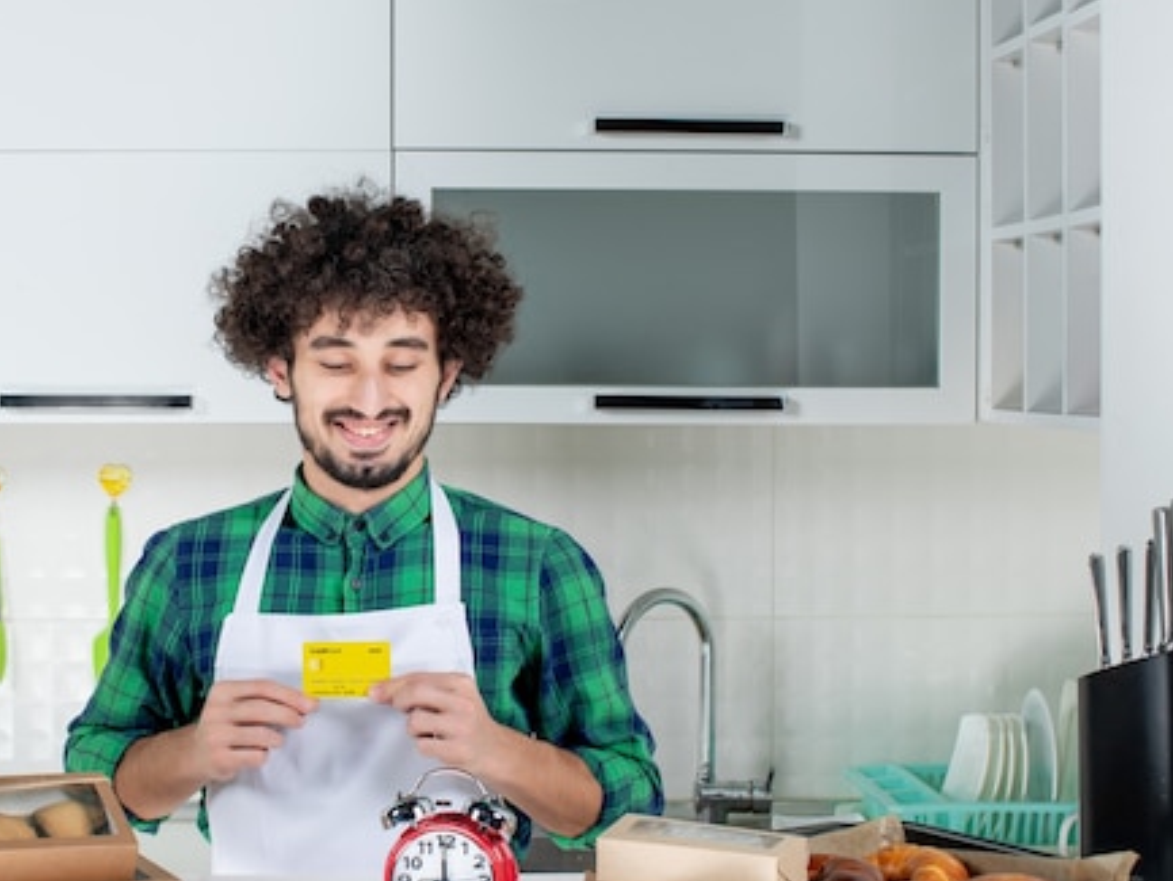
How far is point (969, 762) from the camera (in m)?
2.833
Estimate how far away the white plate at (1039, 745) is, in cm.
285.1
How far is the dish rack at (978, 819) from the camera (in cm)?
272.5
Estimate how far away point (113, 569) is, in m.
3.068
